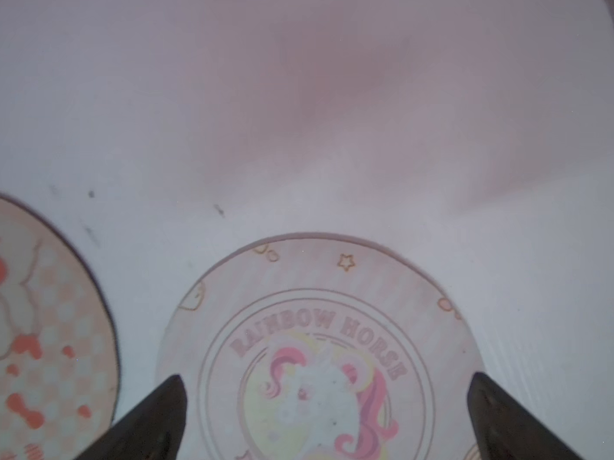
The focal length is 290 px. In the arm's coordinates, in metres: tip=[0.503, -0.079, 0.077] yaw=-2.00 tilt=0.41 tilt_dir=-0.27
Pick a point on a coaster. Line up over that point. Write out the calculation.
Coaster: pixel (321, 350)
Spot straight below the gripper: (341, 322)
Error right in the image ≈ -0.010 m
Error up in the image ≈ -0.014 m
Image right, in the arm's axes = (cos(yaw), sin(yaw)) = (cos(-2.00), sin(-2.00)) = (-0.416, -0.909)
Image up, in the arm's axes = (-sin(yaw), cos(yaw)) = (0.909, -0.416)
Move = error right * image right + error up * image up = -0.010 * (-0.416, -0.909) + (-0.014) * (0.909, -0.416) = (-0.009, 0.015) m
Target = tip + move = (0.503, -0.079) + (-0.009, 0.015) = (0.494, -0.064) m
Distance to move = sqrt((-0.009)^2 + 0.015^2) = 0.017 m
Lined up to begin with (within 0.02 m)? 0.017 < 0.02, so yes
